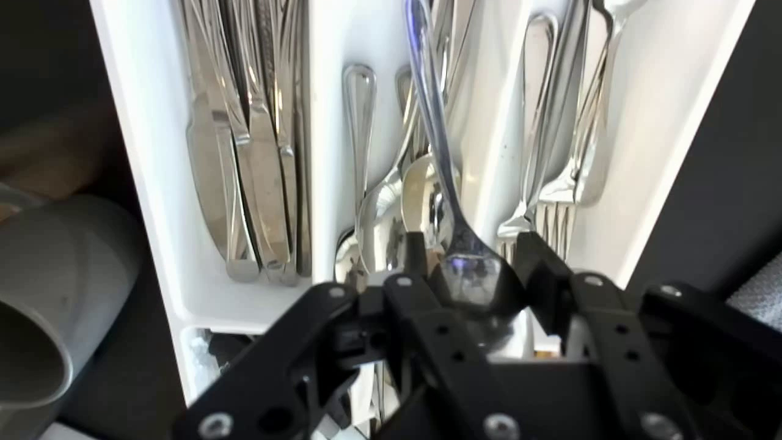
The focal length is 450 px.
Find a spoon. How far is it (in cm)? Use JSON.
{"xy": [359, 87], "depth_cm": 25.2}
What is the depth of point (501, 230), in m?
0.291
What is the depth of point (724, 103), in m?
0.264
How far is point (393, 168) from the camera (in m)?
0.270
